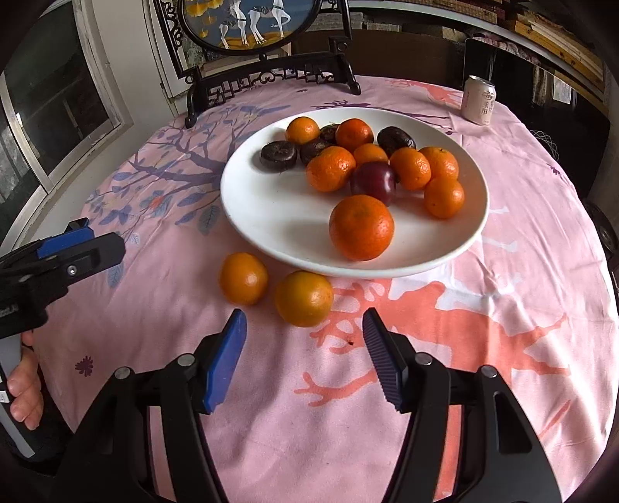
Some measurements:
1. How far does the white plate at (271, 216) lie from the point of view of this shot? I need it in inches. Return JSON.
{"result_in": 8.1}
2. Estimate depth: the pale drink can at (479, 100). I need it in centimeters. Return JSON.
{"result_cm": 27.1}
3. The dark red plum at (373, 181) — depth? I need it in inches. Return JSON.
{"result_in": 6.8}
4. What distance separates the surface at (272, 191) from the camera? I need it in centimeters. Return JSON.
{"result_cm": 22.7}
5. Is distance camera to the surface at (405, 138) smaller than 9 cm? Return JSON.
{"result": false}
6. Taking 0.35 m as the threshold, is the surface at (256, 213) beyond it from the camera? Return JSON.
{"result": false}
